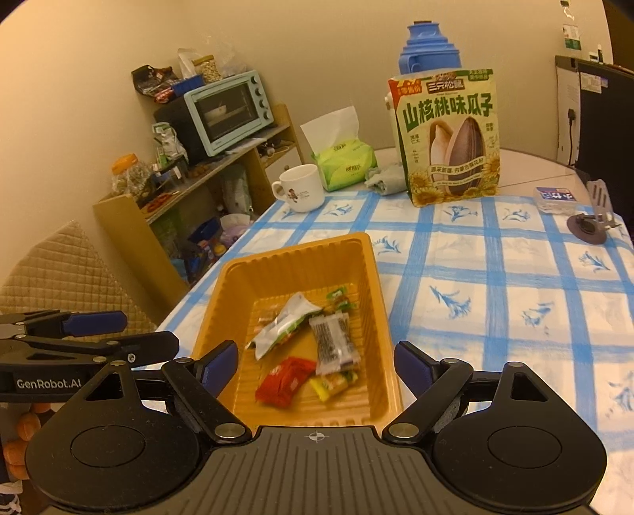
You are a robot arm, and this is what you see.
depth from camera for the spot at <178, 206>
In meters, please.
1.272 m
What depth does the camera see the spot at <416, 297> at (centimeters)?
36.6 cm
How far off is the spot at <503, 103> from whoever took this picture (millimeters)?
812 mm
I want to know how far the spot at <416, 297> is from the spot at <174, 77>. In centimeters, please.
141.2 cm
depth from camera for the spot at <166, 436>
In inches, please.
2.0 in
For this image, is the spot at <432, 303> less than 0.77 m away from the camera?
yes
